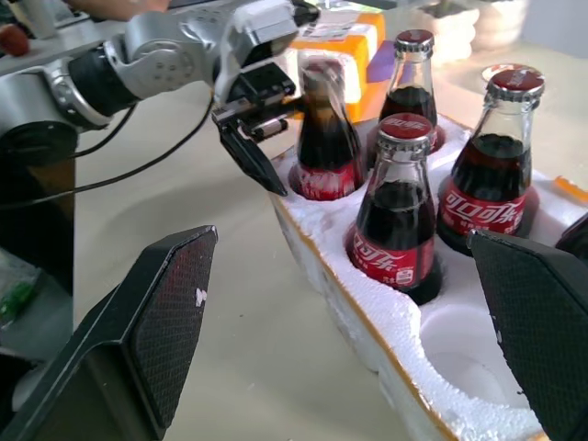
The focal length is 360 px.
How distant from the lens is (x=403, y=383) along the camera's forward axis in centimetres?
18.4

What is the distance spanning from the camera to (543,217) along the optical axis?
234 mm

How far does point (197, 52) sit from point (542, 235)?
29.6 cm

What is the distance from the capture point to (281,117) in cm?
29.5

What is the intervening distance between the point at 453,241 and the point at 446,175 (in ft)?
0.174

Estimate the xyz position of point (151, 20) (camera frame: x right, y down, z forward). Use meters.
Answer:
(-0.114, -0.166, 0.299)

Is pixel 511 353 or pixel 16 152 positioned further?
pixel 16 152

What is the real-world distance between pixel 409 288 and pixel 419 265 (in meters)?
0.018

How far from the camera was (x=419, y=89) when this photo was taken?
11.17 inches

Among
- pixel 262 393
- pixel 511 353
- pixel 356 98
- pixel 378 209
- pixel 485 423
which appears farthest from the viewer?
pixel 356 98

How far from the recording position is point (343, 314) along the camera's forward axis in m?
0.256

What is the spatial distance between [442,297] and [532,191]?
0.100 m

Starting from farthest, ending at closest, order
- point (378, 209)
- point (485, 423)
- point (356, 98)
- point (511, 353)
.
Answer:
point (356, 98), point (378, 209), point (485, 423), point (511, 353)

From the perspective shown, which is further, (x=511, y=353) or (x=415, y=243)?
(x=415, y=243)

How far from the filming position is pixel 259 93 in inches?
10.73

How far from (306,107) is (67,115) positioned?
227 millimetres

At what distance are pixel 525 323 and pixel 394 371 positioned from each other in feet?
0.427

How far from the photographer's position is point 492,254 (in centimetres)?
9.0

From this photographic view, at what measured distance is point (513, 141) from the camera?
8.41 inches

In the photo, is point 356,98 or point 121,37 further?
point 356,98

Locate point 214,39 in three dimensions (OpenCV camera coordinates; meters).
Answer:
(-0.062, -0.151, 0.303)

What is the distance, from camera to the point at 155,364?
64 mm

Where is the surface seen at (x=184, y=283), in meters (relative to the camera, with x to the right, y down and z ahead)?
(-0.022, 0.013, 0.077)
